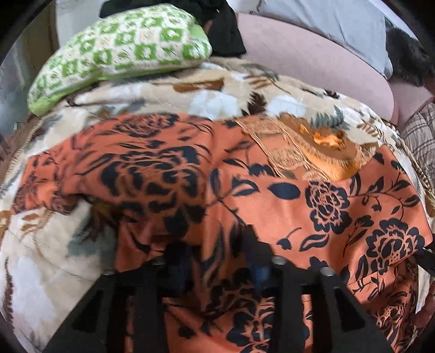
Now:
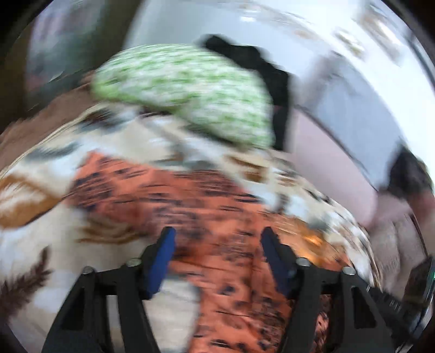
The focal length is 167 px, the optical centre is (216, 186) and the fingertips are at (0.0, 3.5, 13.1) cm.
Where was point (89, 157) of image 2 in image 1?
[25, 167]
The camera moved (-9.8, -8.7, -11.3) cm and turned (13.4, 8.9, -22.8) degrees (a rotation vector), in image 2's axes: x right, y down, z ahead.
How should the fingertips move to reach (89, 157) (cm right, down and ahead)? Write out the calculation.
Match in image 1: (25, 167)
Lens distortion: too large to triangulate
Depth by eye: about 22.2 cm
Right of the camera: about -21.9 cm
Down from the camera: about -5.1 cm
From the fingertips = (right, down, depth) - fingertips = (-21.9, -5.1, 22.2) - (0.0, 3.5, 13.1) = (-21.9, -8.6, 9.1) cm
Between the fingers? no
